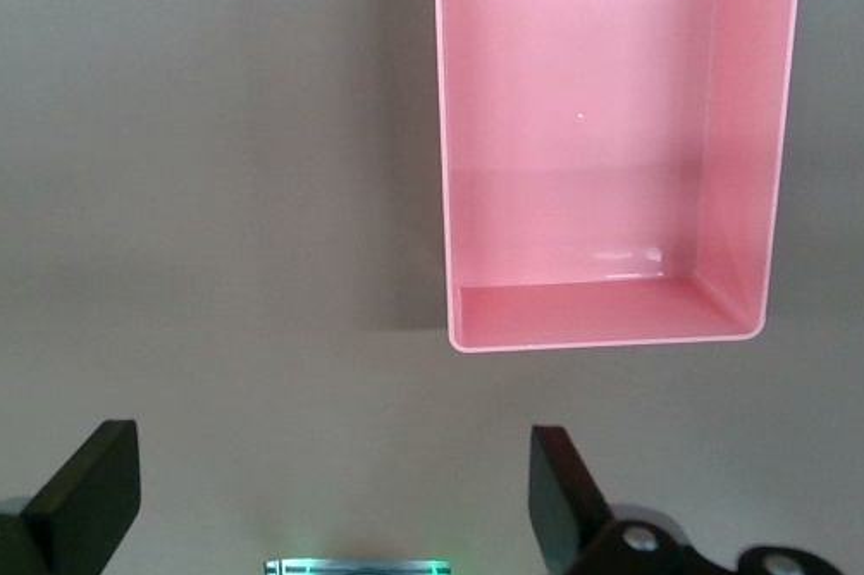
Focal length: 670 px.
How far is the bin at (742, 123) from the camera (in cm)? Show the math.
True size ≈ 25.5 cm
Edge pixels: (441, 127), (785, 114)
Size in the image = √((785 − 441)² + (127 − 114)²) = 344 px
Depth = focal length × true size ÷ size in the image = 670 × 25.5 ÷ 344 = 49.7 cm
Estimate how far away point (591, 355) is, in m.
0.624
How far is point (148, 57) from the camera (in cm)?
56.0
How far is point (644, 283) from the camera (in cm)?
59.7
